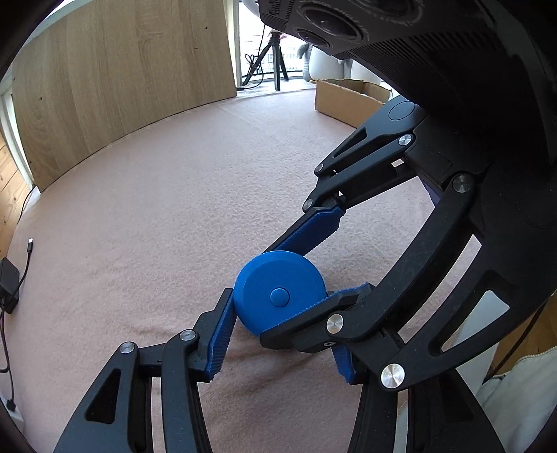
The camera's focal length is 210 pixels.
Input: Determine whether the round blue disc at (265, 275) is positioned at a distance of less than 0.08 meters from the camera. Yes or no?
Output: no
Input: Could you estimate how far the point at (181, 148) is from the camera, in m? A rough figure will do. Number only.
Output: 0.27
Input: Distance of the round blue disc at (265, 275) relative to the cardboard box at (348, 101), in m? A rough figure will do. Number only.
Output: 0.32
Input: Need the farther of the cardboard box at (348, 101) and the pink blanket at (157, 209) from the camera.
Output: cardboard box
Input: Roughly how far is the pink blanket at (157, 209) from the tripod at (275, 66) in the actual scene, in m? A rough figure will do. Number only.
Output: 0.52
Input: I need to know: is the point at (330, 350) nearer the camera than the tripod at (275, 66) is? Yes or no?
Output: yes
